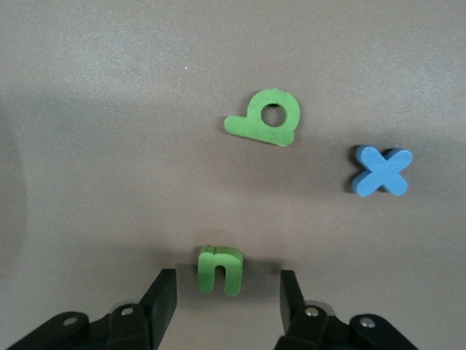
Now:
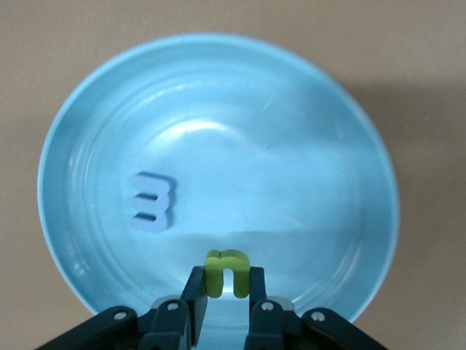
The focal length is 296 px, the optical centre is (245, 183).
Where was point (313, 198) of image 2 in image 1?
out of view
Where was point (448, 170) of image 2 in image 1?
[15, 173]
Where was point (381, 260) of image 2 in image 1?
out of view
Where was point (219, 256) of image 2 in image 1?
moved
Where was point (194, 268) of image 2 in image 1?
on the gripper
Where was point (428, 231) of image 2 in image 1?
[7, 239]
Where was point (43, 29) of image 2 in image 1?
out of view
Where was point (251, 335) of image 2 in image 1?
on the gripper
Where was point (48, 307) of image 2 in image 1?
out of view
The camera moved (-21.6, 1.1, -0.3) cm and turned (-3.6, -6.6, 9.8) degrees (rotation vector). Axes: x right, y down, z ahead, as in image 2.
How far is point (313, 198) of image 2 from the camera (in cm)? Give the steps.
Same point in image 1: out of view, so can't triangulate
Depth ≈ 17.5 cm
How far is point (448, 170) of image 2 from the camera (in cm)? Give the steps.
Same point in image 1: (15, 173)
Lens distortion: small
Corrected for the turn = (15, 173) rotated by (3.6, 6.6, -9.8) degrees = (65, 189)
Shift in x = 65 - 448 = -383 px
Pixels from centre = 65 - 245 = -180 px
Depth = (focal length × move right - pixels from centre × move ahead) / shift = (296 × (-21.6) - (-180) × (-0.3)) / (-383) = (-6393.6 - 54) / (-383) = -6447.6 / (-383) = 16.8 cm
